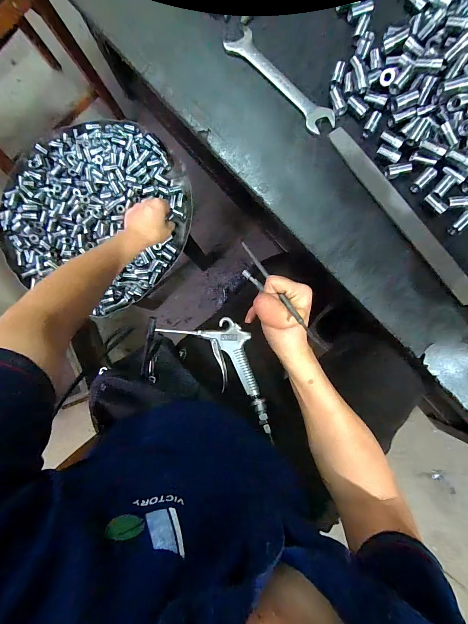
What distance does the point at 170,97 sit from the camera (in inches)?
14.82

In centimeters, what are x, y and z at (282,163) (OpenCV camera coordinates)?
(5.9, -18.3, 35.4)

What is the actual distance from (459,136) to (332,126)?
0.134 meters

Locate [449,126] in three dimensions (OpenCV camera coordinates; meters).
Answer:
(0.234, -0.201, 0.311)

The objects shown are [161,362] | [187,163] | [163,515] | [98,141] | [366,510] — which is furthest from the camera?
[187,163]

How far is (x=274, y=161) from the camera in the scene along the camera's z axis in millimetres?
355

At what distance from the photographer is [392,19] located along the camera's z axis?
342 millimetres

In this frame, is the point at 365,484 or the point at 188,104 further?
the point at 188,104

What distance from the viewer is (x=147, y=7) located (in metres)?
0.400

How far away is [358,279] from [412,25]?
29.2 centimetres

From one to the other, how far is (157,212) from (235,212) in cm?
49.4

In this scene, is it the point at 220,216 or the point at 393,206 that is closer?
the point at 393,206

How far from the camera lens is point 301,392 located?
1.150ft

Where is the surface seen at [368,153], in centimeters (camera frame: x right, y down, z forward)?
(16.0, -18.9, 34.1)

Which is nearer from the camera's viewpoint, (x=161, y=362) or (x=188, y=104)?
(x=188, y=104)

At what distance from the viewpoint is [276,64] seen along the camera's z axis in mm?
355

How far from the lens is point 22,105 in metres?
1.174

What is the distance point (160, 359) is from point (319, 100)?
1.334ft

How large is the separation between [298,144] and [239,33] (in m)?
0.164

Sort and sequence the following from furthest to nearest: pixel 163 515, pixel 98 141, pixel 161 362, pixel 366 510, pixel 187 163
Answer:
pixel 187 163
pixel 98 141
pixel 161 362
pixel 366 510
pixel 163 515

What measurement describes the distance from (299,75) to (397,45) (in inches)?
4.36

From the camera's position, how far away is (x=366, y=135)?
0.340 meters

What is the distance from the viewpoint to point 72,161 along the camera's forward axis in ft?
1.891
